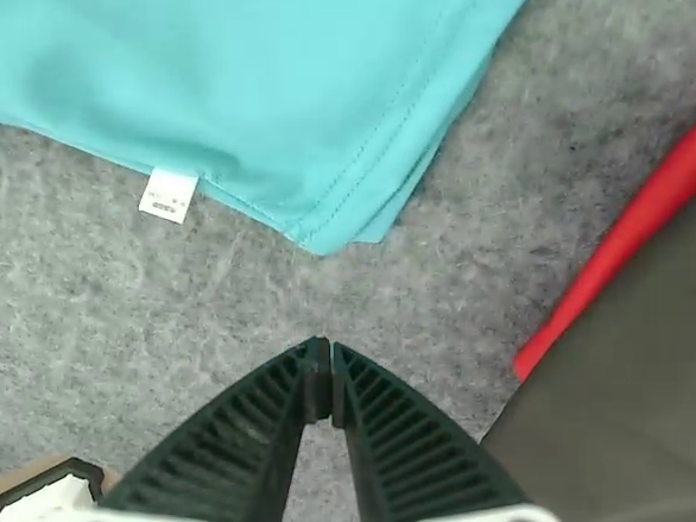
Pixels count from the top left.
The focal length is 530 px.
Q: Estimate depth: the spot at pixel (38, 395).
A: Close to 9.5 inches.
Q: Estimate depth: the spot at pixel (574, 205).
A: Close to 7.6 inches.
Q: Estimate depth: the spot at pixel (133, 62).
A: Close to 7.0 inches.
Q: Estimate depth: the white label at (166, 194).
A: Close to 7.5 inches.
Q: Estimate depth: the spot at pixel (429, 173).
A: Close to 7.5 inches.
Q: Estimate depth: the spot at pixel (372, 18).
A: Close to 6.6 inches.
